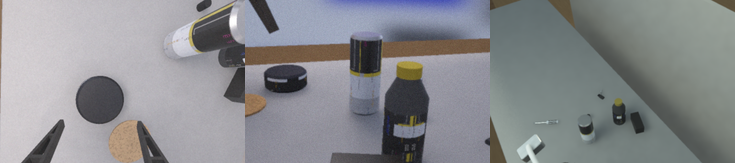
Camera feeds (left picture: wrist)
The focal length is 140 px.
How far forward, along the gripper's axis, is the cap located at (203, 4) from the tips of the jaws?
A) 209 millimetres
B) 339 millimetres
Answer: A
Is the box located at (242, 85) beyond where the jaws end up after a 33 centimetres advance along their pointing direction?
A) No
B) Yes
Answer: A
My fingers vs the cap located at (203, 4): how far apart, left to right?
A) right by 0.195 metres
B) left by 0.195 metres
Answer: A
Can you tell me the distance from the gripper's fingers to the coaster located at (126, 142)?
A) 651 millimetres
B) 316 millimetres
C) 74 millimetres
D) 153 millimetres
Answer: D
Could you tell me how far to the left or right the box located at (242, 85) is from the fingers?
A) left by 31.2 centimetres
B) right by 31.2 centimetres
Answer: B
